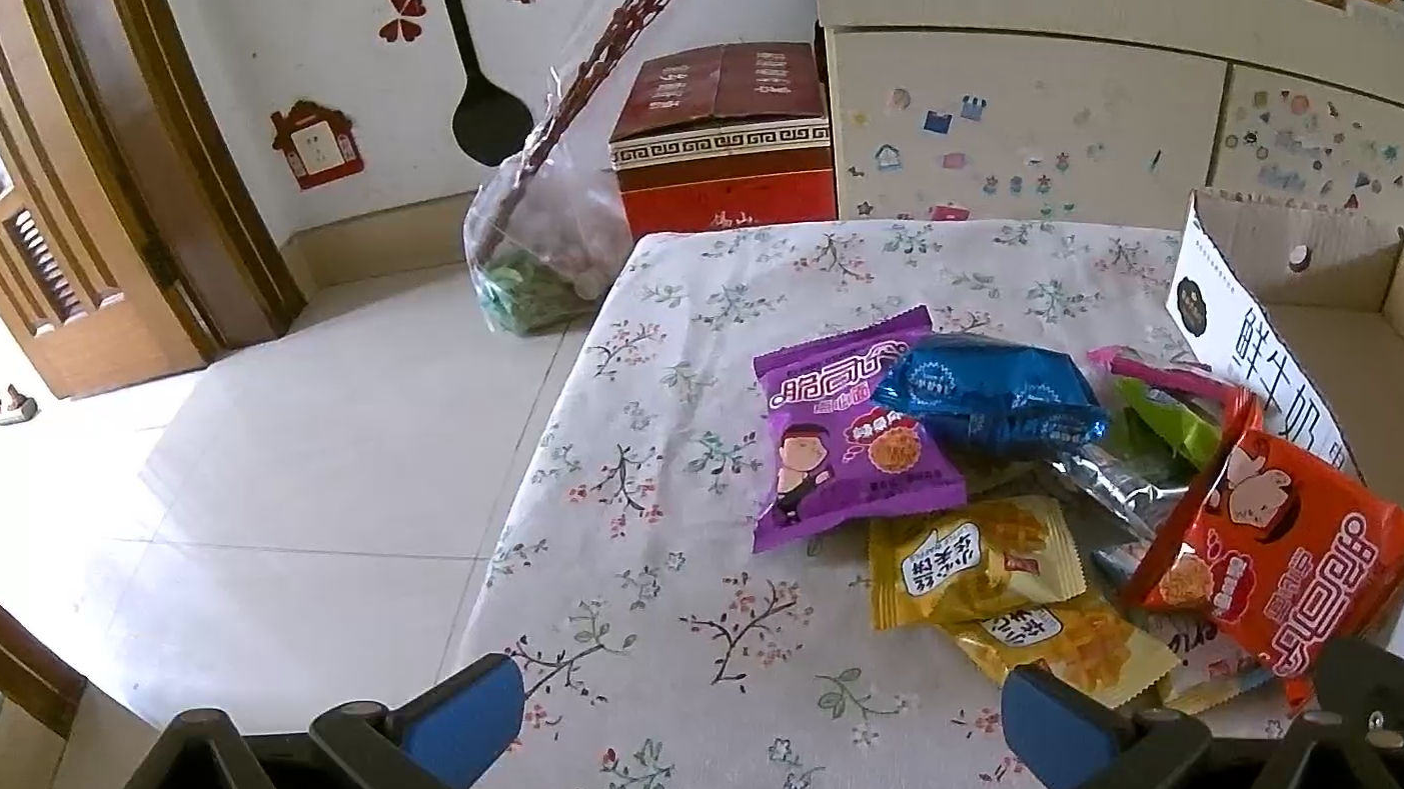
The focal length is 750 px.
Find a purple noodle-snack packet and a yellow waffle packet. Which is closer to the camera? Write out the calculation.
Purple noodle-snack packet: at (848, 454), depth ≈ 31.6 cm
Yellow waffle packet: at (1003, 554), depth ≈ 27.8 cm
Compare the depths: 27.8 < 31.6
Answer: yellow waffle packet
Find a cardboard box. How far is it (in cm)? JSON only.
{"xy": [720, 138], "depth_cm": 63.8}
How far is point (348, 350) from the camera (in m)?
1.003
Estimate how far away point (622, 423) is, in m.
0.398
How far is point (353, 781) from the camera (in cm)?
7.4
